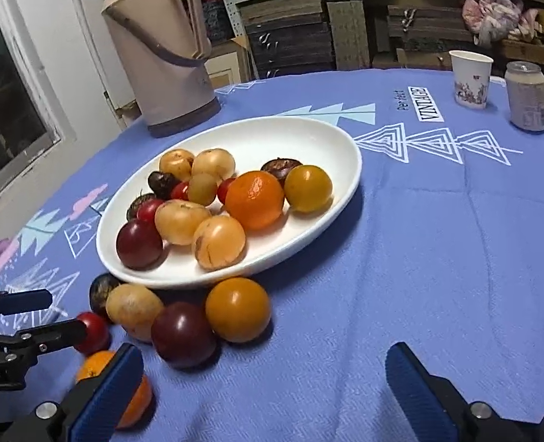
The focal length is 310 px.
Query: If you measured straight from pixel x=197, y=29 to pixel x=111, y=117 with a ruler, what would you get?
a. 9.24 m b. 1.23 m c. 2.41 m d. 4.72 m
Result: b
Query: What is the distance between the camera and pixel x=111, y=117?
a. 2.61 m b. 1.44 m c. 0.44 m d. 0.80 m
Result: b
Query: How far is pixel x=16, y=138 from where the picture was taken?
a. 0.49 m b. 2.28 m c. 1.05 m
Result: c
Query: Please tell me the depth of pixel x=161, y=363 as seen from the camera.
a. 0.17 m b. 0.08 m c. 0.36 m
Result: a
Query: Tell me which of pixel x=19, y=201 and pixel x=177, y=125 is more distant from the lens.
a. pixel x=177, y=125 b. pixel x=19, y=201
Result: b
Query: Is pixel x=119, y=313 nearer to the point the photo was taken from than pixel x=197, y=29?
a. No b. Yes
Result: b
